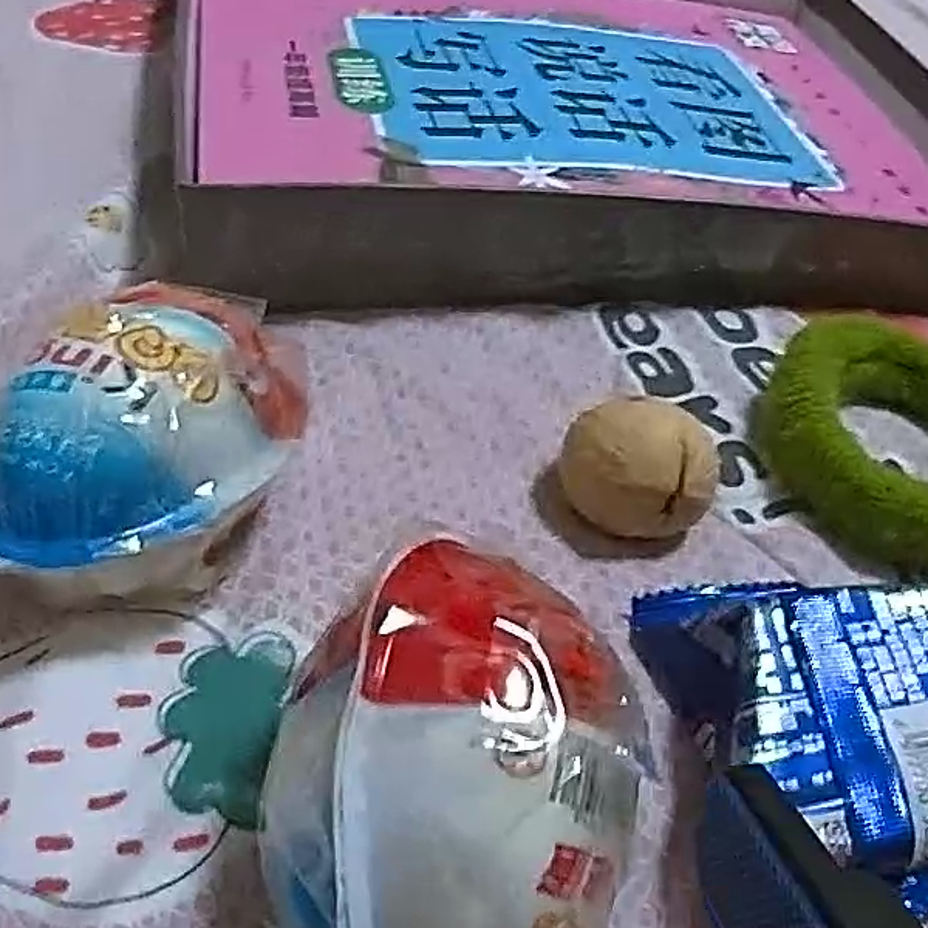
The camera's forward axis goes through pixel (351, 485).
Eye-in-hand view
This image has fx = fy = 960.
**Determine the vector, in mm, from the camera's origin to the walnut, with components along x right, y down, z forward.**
(58, -7, 182)

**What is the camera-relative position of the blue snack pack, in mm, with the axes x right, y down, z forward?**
(86, 38, 139)

